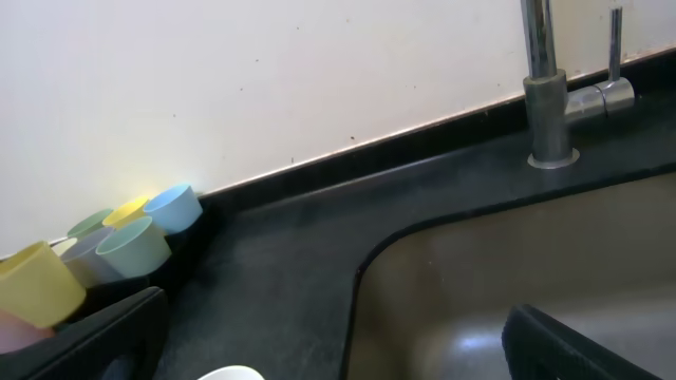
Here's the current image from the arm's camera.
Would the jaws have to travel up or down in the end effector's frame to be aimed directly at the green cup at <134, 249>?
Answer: Down
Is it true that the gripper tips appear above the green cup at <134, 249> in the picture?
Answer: Nope
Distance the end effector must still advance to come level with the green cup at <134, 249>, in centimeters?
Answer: 26.5 cm
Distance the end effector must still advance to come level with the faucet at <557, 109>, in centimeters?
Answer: 26.5 cm
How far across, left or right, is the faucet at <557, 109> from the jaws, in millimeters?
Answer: Right: 208 mm
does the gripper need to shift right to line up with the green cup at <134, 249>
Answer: Nope
